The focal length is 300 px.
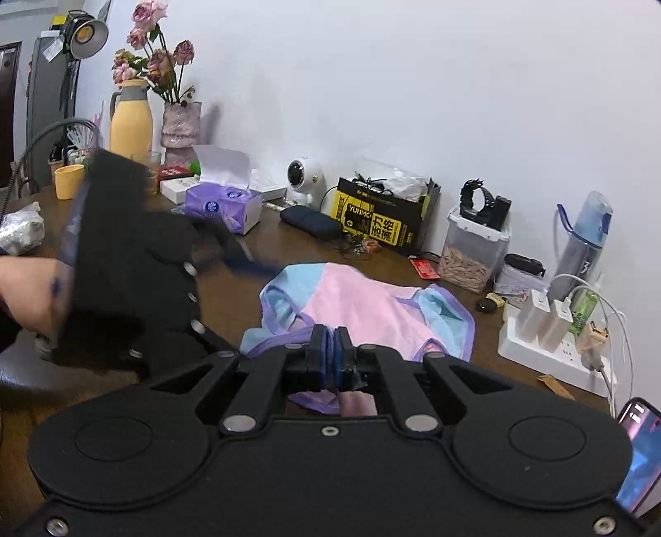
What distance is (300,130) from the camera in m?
0.73

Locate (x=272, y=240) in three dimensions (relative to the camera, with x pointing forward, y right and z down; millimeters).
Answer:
(567, -109, -35)

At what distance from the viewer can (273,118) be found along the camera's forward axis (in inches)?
29.95

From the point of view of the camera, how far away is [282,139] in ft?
2.51

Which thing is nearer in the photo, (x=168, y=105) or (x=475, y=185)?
(x=475, y=185)

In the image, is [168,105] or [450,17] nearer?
[450,17]

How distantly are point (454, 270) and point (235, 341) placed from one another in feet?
1.30

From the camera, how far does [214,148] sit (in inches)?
20.30

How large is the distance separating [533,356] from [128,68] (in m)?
1.17

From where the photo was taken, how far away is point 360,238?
0.62 metres

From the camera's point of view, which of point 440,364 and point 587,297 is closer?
point 440,364

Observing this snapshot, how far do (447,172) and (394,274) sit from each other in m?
0.24

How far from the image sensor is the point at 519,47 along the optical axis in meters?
0.40

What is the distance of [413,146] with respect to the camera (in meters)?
0.59

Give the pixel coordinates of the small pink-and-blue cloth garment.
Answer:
[364, 308]

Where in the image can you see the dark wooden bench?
[256, 248]

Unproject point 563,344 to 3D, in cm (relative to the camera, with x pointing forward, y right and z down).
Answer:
(34.6, 34.5, 12.7)

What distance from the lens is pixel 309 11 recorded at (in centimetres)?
59.8

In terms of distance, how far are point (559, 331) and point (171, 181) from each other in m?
0.88
